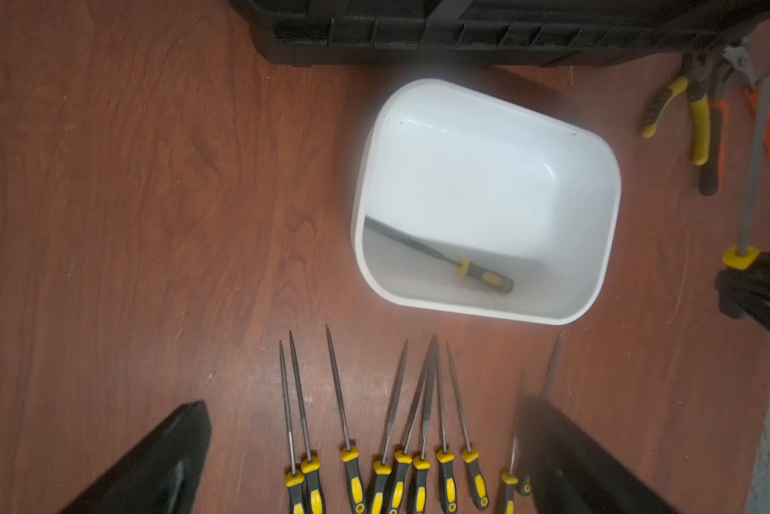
| sideways alignment to the storage box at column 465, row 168 (cm) | 10.0 right |
| remaining stroke from the jaw tips to the storage box (cm) | 26.3 |
